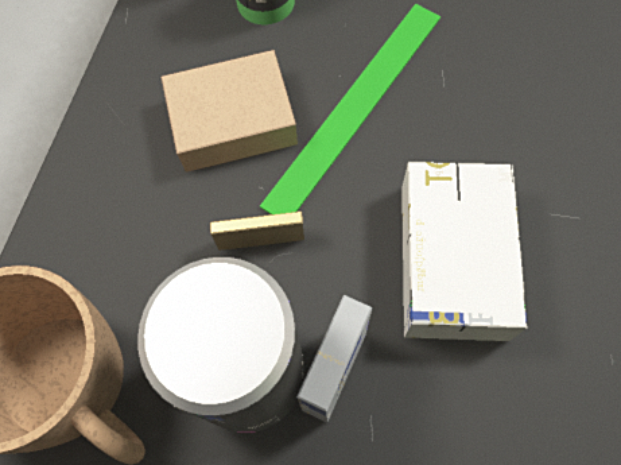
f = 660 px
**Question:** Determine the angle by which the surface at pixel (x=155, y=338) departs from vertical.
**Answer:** Around 90°

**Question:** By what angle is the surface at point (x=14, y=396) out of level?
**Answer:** Around 0°

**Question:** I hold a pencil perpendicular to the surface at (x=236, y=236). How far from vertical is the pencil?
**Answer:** Around 89°

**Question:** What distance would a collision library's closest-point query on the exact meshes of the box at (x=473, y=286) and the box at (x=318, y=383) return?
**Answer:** Around 2.3 cm

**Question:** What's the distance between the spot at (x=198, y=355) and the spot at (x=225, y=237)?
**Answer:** Around 13.1 cm

